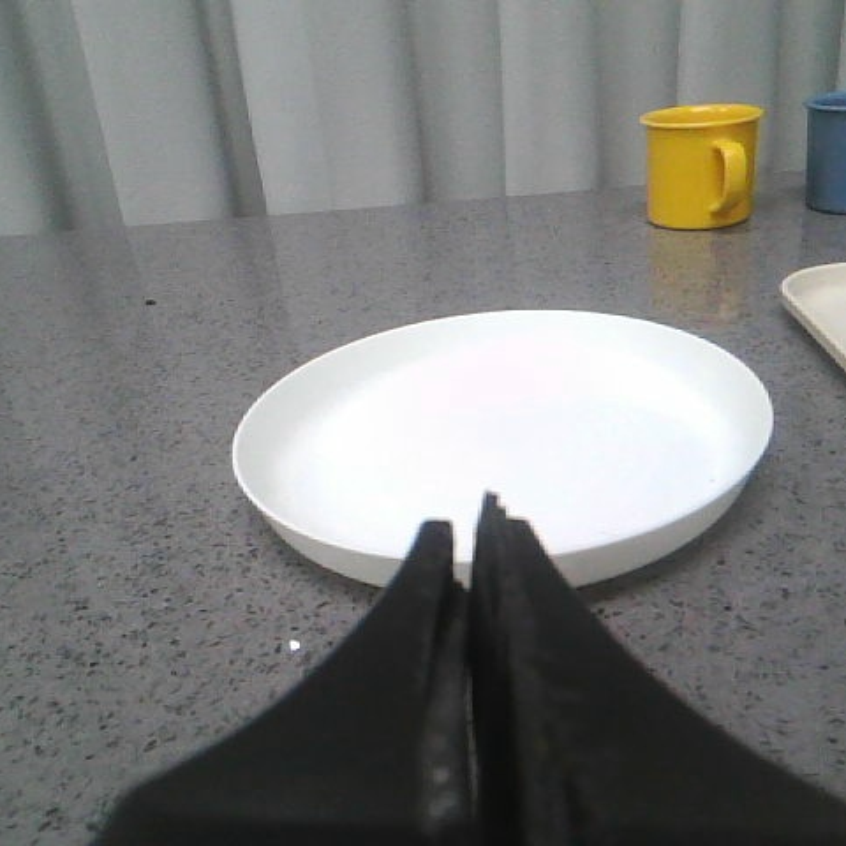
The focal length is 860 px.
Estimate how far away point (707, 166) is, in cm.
54.6
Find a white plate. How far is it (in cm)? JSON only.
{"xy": [615, 430], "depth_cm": 32.3}
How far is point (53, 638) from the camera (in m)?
0.24
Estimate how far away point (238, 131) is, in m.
0.70
